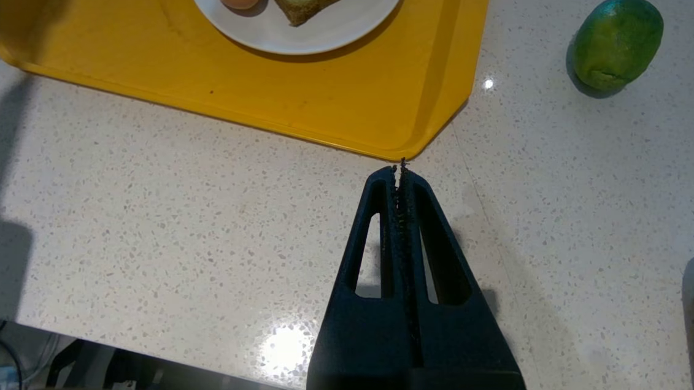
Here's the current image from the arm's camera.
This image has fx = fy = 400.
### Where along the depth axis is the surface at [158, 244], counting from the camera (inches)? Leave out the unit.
12.4

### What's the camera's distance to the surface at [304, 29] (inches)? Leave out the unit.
14.1

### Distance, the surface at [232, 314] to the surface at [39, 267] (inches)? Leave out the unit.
6.1

